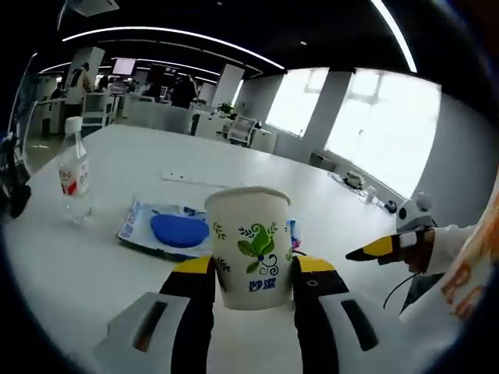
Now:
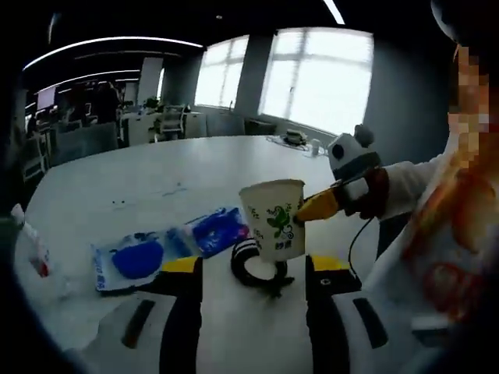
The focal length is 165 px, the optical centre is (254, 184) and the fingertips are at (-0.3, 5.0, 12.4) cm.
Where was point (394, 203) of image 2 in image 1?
[436, 261]
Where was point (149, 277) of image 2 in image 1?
[183, 249]
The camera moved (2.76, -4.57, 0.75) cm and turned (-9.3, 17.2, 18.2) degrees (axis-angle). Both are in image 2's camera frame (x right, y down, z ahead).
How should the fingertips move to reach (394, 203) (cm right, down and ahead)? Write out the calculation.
Same point in image 1: (436, 261)
Lens distortion: too large to triangulate
Depth ≈ 18.7 cm
Right of the camera ≈ 22.1 cm
Down from the camera ≈ 3.0 cm
Offset = (right, down, depth) − fingertips = (22.1, 3.0, 18.7) − (-0.3, 5.0, 12.4) = (22.4, -2.0, 6.3) cm
If I closed now, would that point be between the fingertips? no
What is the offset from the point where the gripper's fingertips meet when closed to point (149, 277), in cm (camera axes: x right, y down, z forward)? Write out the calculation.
Same point in image 1: (183, 249)
Lens distortion: too large to triangulate
Depth ≈ 20.2 cm
Right of the camera ≈ -17.6 cm
Down from the camera ≈ 15.6 cm
Offset = (right, down, depth) − fingertips = (-17.6, 15.6, 20.2) − (-0.3, 5.0, 12.4) = (-17.3, 10.6, 7.8) cm
If I closed now, would that point be between the fingertips? no
